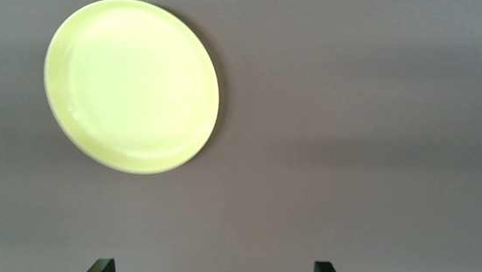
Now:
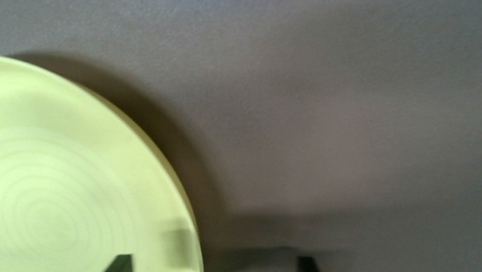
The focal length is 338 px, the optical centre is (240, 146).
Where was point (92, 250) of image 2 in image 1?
[159, 103]
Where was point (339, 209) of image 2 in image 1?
[274, 97]
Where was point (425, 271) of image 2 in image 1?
[302, 129]
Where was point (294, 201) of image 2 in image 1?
[256, 92]
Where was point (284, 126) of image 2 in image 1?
[258, 59]
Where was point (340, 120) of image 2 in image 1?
[280, 60]
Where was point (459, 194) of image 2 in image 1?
[318, 97]
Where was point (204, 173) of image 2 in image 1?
[221, 74]
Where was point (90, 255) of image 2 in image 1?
[157, 106]
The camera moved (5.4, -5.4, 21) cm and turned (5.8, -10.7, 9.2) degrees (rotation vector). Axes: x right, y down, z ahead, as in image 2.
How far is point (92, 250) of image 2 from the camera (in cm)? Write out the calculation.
Match in image 1: (159, 103)
Lens distortion: small
Without the rotation = (159, 103) rotated by (-5.8, 10.7, -9.2) degrees = (221, 146)
Parallax in x = 221 − 92 = 129 px
Pixels from centre = 221 − 240 = -19 px
Depth = (focal length × move right − pixels from centre × move ahead) ÷ parallax = (338 × 5.4 − (-19) × 21) ÷ 129 = (1825.2 − (-399)) ÷ 129 = 2224.2 ÷ 129 = 17.2 cm
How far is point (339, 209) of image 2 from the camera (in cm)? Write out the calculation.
Match in image 1: (274, 97)
Lens distortion: small
Without the rotation = (274, 97) rotated by (-5.8, 10.7, -9.2) degrees = (333, 120)
Parallax in y = 120 − 209 = -89 px
Pixels from centre = 120 − 146 = -26 px
Depth = (focal length × move down − pixels from centre × move ahead) ÷ parallax = (338 × (-5.4) − (-26) × 21) ÷ (-89) = (-1825.2 − (-546)) ÷ (-89) = -1279.2 ÷ (-89) = 14.4 cm
